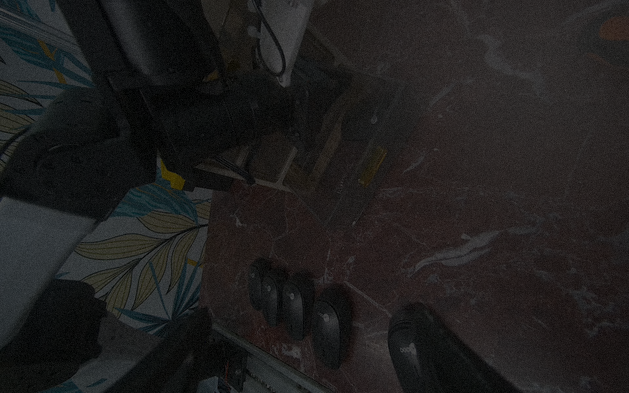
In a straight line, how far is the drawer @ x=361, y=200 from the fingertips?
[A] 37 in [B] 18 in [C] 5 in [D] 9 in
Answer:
D
